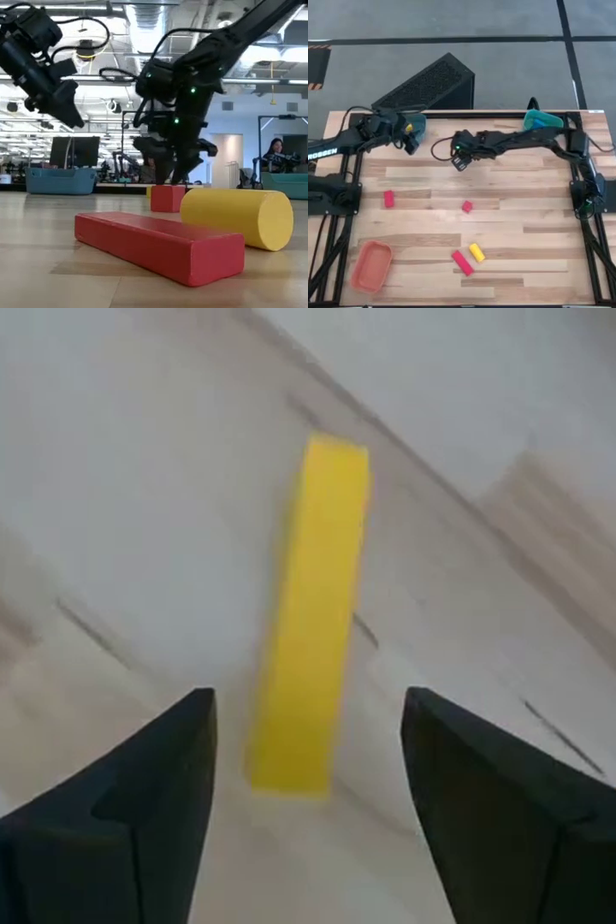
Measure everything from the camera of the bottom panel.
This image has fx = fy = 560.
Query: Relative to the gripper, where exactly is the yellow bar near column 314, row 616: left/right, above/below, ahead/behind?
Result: Right: 0.0 centimetres, up: 1.7 centimetres and forward: 0.8 centimetres
